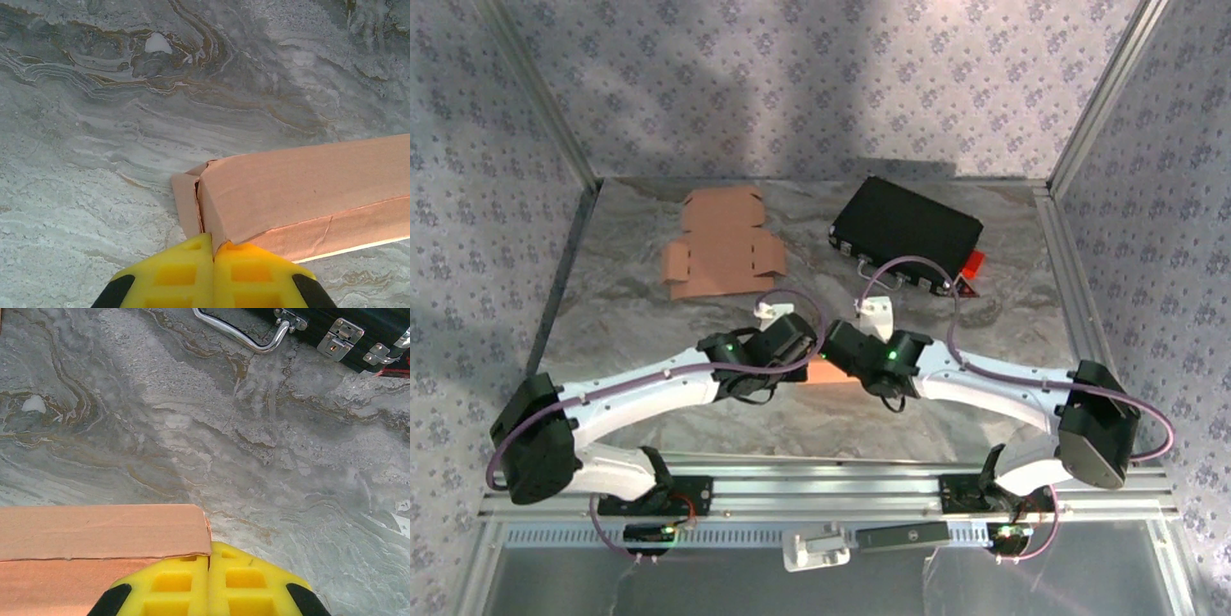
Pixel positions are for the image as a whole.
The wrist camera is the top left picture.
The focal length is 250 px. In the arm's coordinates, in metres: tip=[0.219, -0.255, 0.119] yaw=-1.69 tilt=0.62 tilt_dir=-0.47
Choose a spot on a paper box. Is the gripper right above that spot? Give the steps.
Paper box: at (308, 186)
Where the gripper would land: (180, 218)
Error right in the picture ~ 0.040 m
Error up in the picture ~ 0.023 m
Picture right, in the arm's axes = (cos(yaw), sin(yaw)) = (cos(-1.69), sin(-1.69)) = (-0.119, -0.993)
Picture up, in the arm's axes = (-sin(yaw), cos(yaw)) = (0.993, -0.119)
Move = error right * picture right + error up * picture up = 0.040 * (-0.119, -0.993) + 0.023 * (0.993, -0.119) = (0.018, -0.042) m
New position = tip + move = (0.219, -0.255) + (0.018, -0.042) = (0.237, -0.297) m
Distance to move = sqrt(0.018**2 + (-0.042)**2) = 0.046 m
Lined up (within 0.02 m)? 0.046 >= 0.02, so no
